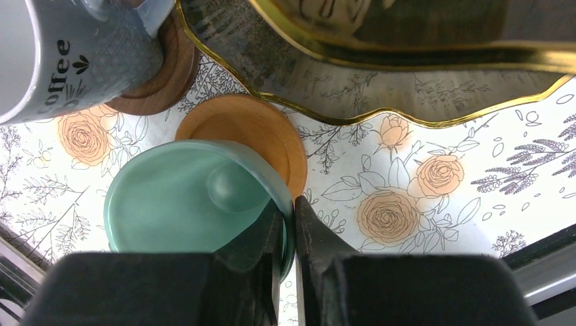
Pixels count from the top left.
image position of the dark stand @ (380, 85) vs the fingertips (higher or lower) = higher
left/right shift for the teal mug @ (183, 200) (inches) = left: 2.3
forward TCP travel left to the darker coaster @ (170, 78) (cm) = 7.3
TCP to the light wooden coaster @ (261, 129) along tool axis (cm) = 5.2
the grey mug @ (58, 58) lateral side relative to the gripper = left
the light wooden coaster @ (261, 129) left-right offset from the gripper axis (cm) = left: 1.7
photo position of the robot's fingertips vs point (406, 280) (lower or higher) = higher
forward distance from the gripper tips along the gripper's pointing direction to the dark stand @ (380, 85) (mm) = 40
